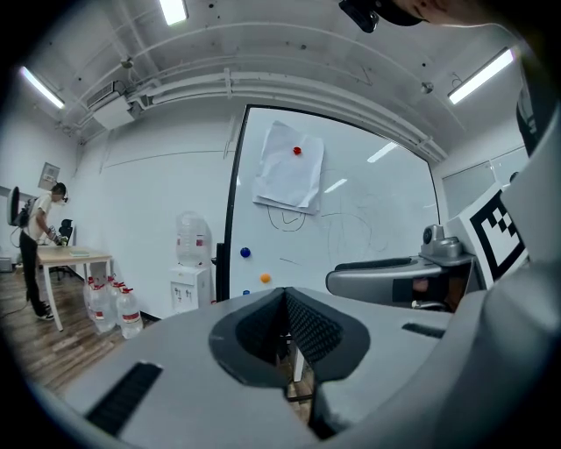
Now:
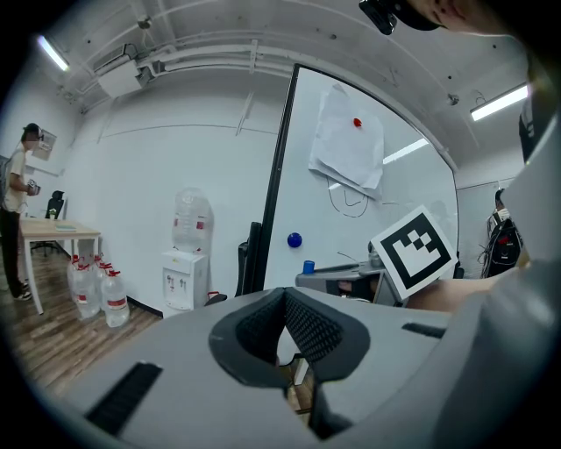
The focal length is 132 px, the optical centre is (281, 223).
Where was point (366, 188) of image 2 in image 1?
[302, 207]
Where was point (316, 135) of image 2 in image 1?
[257, 174]
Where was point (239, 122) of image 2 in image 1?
[225, 145]
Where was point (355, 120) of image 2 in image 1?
[295, 149]
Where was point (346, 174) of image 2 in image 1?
[283, 200]
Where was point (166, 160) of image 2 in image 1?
[165, 187]
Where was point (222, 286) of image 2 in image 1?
hidden
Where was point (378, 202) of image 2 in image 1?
[316, 215]
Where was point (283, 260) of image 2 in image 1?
[240, 265]
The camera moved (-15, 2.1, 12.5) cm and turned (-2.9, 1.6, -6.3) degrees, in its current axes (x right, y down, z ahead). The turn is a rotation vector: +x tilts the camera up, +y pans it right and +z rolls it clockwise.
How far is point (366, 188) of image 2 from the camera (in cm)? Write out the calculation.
Same point in image 1: (302, 207)
Lens distortion: too large to triangulate
Depth by eye: about 29.3 cm
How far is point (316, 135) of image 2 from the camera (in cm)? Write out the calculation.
Same point in image 1: (257, 174)
Lens distortion: too large to triangulate
Depth by eye: about 27.2 cm
